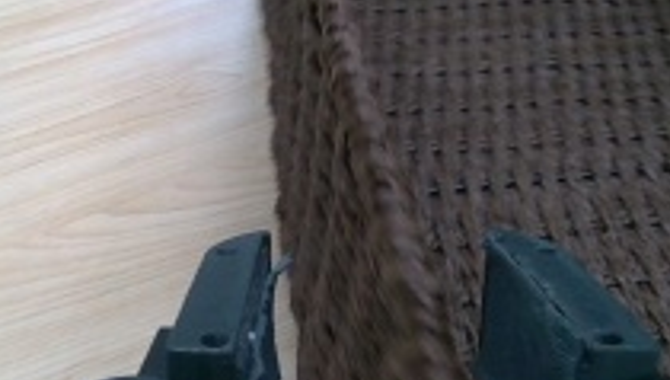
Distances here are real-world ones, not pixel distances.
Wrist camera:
dist the point at <164, 241> to the point at <78, 87> = 10.1 cm
the point at <164, 241> camera distance = 26.3 cm
more distant of the point at <71, 205> / the point at <4, 59> = the point at <4, 59>
